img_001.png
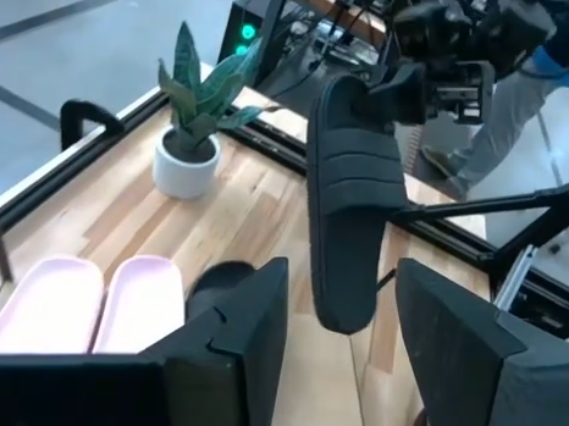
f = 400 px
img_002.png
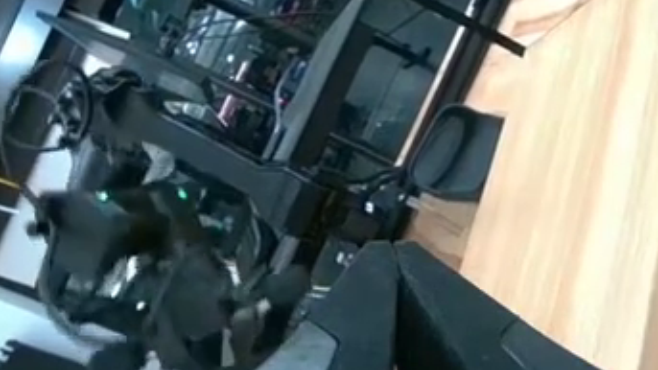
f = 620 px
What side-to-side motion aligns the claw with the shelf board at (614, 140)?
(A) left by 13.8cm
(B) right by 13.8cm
B
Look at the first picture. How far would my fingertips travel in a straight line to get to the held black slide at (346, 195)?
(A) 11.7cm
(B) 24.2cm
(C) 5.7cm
B
